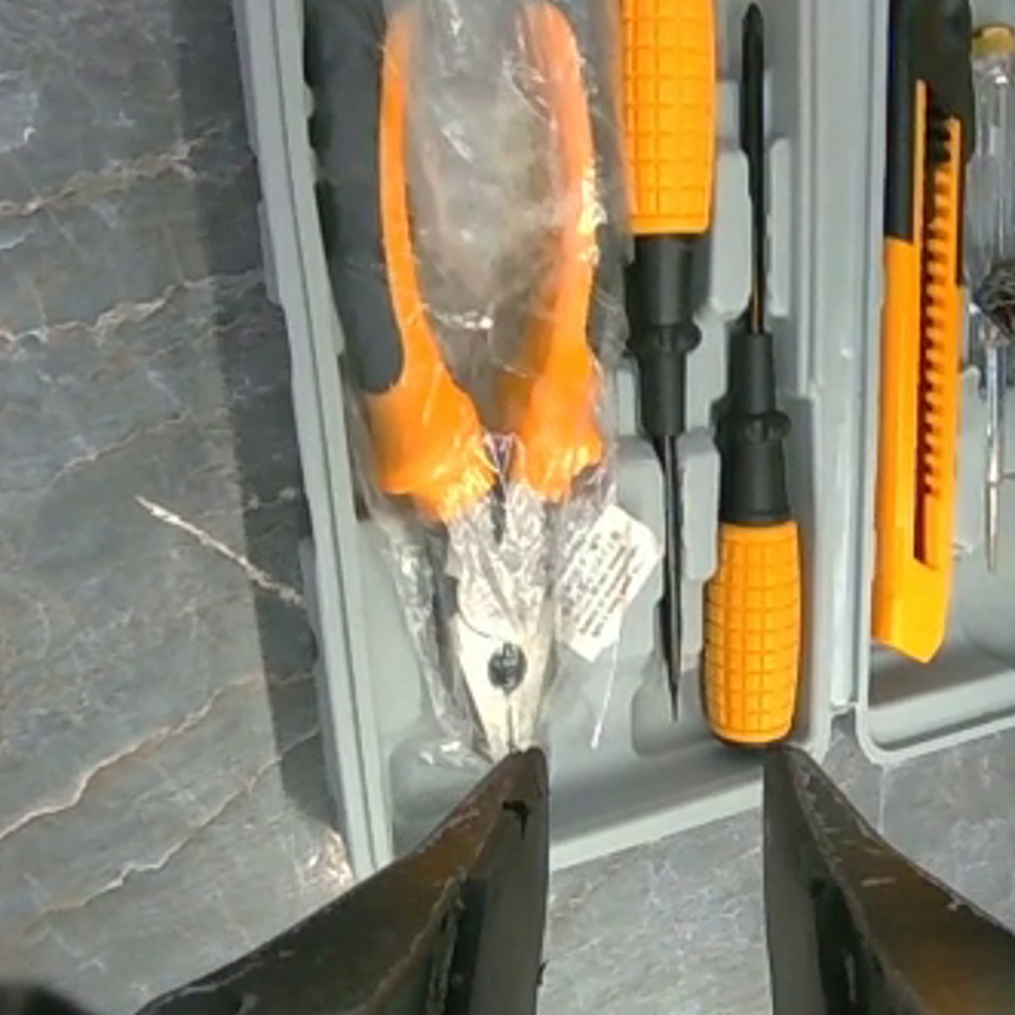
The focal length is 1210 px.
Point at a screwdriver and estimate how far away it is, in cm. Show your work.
Pixel: (755, 587)
Endpoints: (751, 7), (751, 743)
Size in pixels = 743 - 7 = 736 px
Physical size ≈ 16.1 cm
Depth = focal length * physical size / size in pixels = 1210 * 16.1 / 736 = 26.5 cm
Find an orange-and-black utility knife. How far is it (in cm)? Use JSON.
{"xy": [933, 105], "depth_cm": 26.7}
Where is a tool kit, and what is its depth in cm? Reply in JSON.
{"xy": [755, 412], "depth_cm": 26.8}
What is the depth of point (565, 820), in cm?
27.8
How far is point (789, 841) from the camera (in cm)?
11.4
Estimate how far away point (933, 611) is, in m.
0.306
